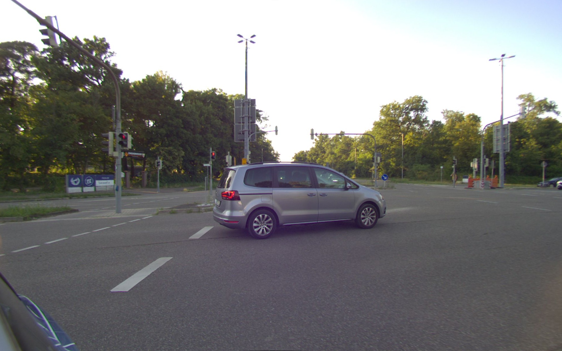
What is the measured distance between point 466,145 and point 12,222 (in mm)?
62664

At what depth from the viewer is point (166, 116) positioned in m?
36.4

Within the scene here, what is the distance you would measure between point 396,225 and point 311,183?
2626 millimetres

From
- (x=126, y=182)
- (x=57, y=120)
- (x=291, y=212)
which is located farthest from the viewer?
(x=126, y=182)

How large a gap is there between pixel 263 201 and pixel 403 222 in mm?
4497

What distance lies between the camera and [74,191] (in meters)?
26.3

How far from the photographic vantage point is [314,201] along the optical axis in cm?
697

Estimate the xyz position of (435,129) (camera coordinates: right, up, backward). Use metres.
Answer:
(36.98, 10.21, -67.94)

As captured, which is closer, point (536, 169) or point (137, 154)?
point (137, 154)

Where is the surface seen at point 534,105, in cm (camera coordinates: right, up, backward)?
(5866, 1526, -6647)

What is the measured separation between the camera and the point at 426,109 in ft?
219

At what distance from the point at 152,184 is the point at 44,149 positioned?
38.9 feet

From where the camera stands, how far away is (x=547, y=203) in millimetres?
14110

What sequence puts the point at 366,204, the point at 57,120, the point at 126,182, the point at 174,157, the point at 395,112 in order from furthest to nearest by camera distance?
the point at 395,112, the point at 174,157, the point at 126,182, the point at 57,120, the point at 366,204

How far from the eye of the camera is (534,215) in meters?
9.76

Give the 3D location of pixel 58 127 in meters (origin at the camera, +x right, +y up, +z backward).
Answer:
(-19.11, 3.97, -25.65)

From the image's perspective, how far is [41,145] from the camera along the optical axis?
2492cm

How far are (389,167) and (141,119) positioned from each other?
53857 millimetres

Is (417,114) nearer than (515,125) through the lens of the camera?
No

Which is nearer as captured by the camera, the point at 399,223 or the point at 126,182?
the point at 399,223

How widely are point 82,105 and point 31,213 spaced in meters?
24.0

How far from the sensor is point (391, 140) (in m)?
67.9

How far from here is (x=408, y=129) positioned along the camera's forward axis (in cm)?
7015
